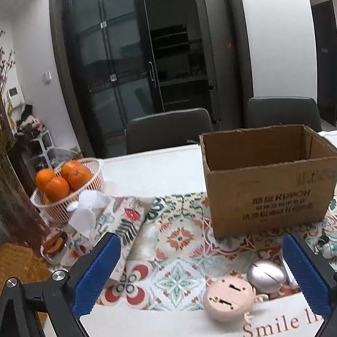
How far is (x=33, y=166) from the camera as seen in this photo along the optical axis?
163.8 centimetres

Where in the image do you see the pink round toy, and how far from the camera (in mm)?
(229, 300), 203 mm

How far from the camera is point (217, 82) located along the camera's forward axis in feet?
5.034

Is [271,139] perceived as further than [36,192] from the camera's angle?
No

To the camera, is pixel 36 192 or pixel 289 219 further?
pixel 36 192

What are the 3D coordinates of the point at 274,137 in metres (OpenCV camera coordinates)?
(0.216, -0.068, 0.362)

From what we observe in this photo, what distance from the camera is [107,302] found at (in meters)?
0.269

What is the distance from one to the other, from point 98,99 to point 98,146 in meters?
0.460

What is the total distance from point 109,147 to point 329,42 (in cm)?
339.3

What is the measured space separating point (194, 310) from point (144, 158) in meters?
0.554

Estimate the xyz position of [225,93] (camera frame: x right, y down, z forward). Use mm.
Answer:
(465, -653, 1565)

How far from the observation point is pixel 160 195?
50.2 cm

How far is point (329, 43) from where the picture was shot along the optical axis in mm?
1771

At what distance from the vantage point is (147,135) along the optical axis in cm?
81.4

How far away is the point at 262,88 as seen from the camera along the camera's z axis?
1.291m

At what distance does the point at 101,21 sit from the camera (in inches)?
49.24

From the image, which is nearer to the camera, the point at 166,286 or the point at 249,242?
the point at 166,286

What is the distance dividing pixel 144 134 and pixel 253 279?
0.695 meters
